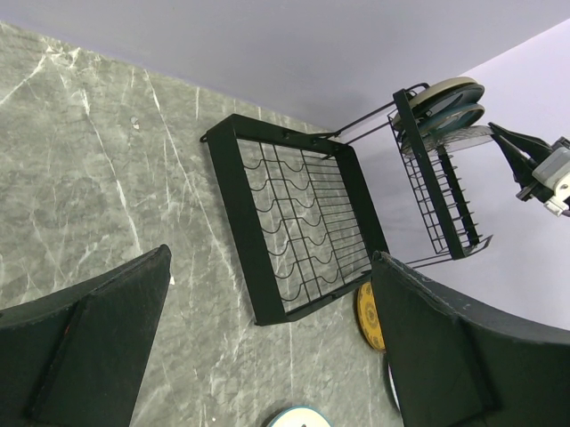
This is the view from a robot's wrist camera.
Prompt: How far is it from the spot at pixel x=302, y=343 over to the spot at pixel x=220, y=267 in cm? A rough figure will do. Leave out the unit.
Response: 19

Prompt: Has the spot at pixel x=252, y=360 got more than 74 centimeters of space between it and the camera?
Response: No

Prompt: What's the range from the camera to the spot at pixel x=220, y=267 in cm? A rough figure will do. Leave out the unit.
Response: 46

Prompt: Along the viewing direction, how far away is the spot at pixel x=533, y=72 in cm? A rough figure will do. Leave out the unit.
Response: 71

